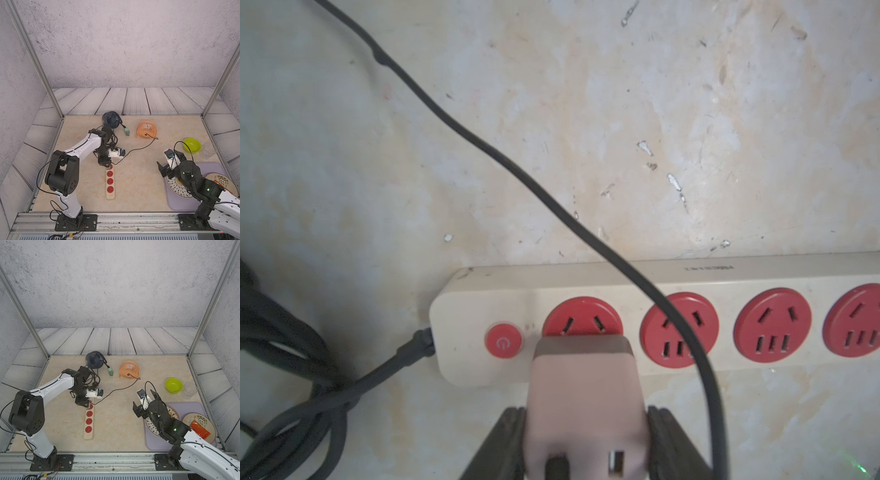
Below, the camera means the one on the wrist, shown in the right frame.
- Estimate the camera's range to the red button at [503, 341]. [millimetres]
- That's 121 millimetres.
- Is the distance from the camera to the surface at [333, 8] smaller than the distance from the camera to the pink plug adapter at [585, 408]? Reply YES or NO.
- NO
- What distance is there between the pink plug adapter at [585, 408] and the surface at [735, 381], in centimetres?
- roughly 13 centimetres
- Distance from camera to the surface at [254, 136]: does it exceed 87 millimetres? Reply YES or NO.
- YES
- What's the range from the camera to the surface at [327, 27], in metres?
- It's 0.12 metres away.
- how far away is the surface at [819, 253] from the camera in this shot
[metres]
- 0.14 metres, roughly.
